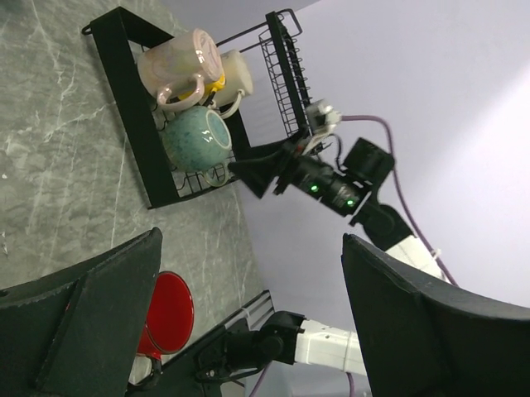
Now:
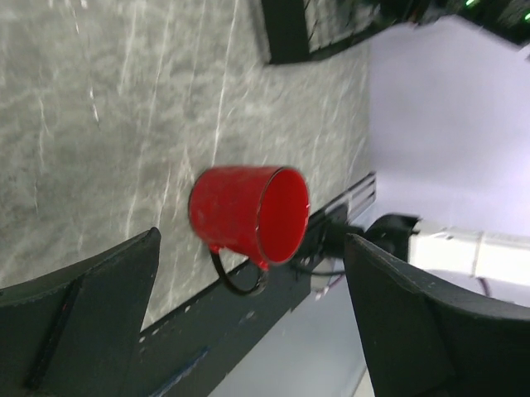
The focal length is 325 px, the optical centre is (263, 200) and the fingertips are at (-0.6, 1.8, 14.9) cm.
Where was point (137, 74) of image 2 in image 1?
[42, 219]
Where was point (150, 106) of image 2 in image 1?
[52, 241]
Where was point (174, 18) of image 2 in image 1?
[72, 182]
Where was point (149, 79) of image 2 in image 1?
[52, 223]
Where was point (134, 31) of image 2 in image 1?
[41, 192]
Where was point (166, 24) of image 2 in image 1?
[66, 186]
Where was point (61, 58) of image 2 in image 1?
out of view
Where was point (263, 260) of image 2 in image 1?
[156, 350]
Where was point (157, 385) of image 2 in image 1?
out of view
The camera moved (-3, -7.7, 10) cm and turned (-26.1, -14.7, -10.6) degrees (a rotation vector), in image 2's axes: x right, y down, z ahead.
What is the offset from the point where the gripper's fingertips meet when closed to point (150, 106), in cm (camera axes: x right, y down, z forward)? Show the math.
Same point in image 1: (52, 241)
Lens distortion: small
With the camera's turn undone = (52, 241) rotated by (26.1, 14.7, 10.6) degrees = (156, 62)
Parallax in y = 62 − 106 = -44 px
Pixels from centre = 62 − 200 = -138 px
Depth = (focal length × move down − pixels from centre × move ahead) / parallax = (325 × (-7.7) − (-138) × 10) / (-44) = (-2502.5 − (-1380)) / (-44) = -1122.5 / (-44) = 25.5 cm
Right of the camera ≈ -9.0 cm
Down from the camera ≈ -7.5 cm
Offset = (right, down, depth) − fingertips = (-9.0, -7.5, 25.5) − (-0.6, 1.8, 14.9) = (-8.4, -9.3, 10.6) cm
Would closing now pinch that exact spot? no
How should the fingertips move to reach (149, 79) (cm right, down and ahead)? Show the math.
Same point in image 1: (52, 223)
Lens distortion: small
With the camera's turn undone = (52, 223) rotated by (26.1, 14.7, 10.6) degrees = (155, 43)
Parallax in y = 43 − 79 = -36 px
Pixels from centre = 43 − 200 = -157 px
Depth = (focal length × move down − pixels from centre × move ahead) / parallax = (325 × (-7.7) − (-157) × 10) / (-36) = (-2502.5 − (-1570)) / (-36) = -932.5 / (-36) = 25.9 cm
Right of the camera ≈ -9.2 cm
Down from the camera ≈ -9.7 cm
Offset = (right, down, depth) − fingertips = (-9.2, -9.7, 25.9) − (-0.6, 1.8, 14.9) = (-8.6, -11.5, 11.0) cm
Would closing now pinch that exact spot? no
